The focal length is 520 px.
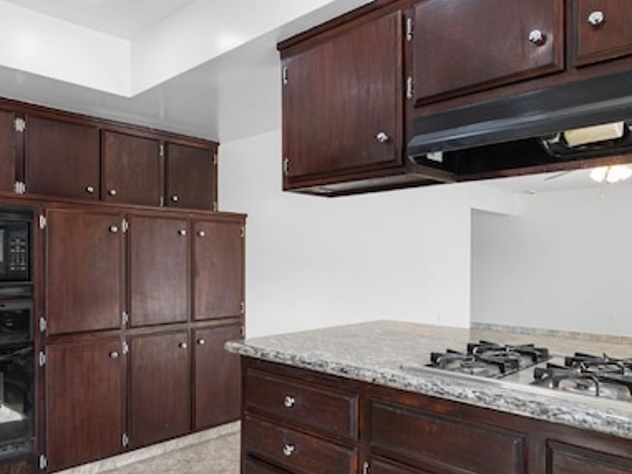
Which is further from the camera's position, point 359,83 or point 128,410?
point 128,410

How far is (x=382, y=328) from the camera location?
8.58ft

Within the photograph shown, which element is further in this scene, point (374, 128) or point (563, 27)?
point (374, 128)

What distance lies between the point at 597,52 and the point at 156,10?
211 cm

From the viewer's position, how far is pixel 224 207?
4.39m

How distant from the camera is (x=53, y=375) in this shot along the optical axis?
9.63 feet

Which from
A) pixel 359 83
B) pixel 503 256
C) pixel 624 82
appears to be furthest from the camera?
pixel 503 256

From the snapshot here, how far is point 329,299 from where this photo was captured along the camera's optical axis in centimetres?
406

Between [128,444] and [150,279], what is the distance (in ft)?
3.56

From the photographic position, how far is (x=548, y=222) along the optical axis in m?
8.89

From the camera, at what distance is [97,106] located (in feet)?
11.0

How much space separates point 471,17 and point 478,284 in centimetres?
847

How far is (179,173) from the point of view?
415 cm

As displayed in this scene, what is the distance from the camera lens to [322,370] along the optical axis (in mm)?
1823

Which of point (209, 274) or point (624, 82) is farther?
point (209, 274)

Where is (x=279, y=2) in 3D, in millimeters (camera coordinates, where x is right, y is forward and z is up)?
(-162, 2275, 1000)

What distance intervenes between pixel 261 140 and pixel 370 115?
7.04ft

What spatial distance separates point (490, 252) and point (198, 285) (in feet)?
23.6

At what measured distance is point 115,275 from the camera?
10.7ft

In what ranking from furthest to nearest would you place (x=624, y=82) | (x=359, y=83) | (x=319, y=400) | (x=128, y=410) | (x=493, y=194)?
(x=493, y=194) > (x=128, y=410) > (x=359, y=83) > (x=319, y=400) > (x=624, y=82)

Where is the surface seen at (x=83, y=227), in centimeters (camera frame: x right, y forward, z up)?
(-142, 311, 5)

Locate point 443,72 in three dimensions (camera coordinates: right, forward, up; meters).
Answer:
(0.46, 1.95, 0.59)

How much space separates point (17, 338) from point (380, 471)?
2.18 metres
